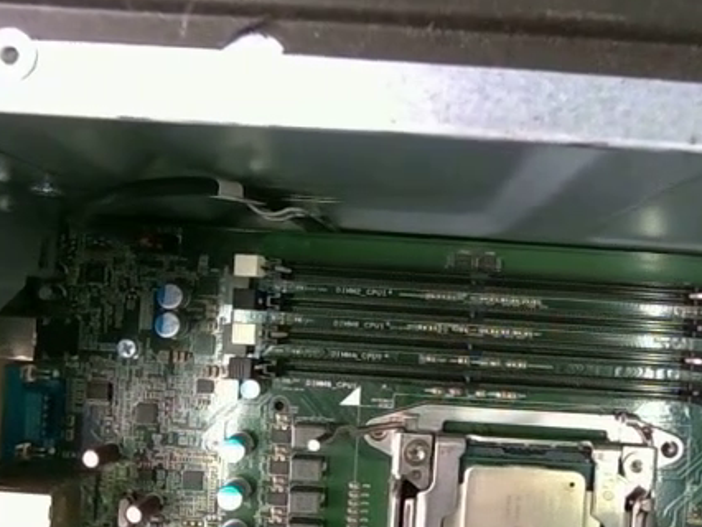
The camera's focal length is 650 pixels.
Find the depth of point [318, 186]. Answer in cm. around 16.8cm
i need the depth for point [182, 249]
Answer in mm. around 216mm
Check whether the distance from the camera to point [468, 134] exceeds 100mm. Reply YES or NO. NO
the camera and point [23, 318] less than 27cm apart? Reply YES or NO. YES
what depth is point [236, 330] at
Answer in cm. around 19.4cm
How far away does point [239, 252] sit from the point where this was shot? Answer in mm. around 214mm
